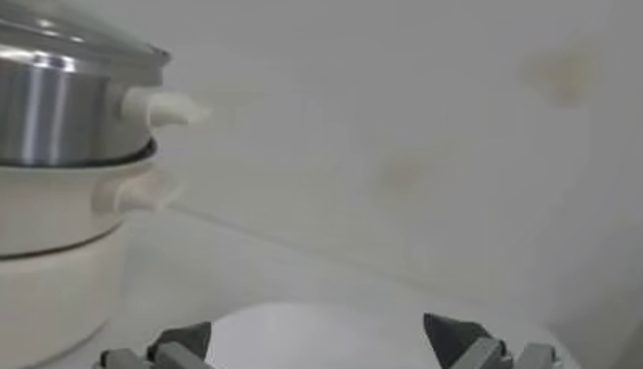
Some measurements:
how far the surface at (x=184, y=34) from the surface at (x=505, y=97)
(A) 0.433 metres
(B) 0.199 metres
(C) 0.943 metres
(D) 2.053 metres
(A)
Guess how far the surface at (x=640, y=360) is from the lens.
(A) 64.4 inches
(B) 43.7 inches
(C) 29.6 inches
(C)
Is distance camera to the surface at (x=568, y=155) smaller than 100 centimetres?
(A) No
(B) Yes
(B)
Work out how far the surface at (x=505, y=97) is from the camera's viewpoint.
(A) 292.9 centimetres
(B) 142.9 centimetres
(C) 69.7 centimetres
(C)
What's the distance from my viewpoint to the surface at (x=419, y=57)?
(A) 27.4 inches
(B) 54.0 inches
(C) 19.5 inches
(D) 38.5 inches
(A)
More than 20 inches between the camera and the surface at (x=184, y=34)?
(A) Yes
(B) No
(A)
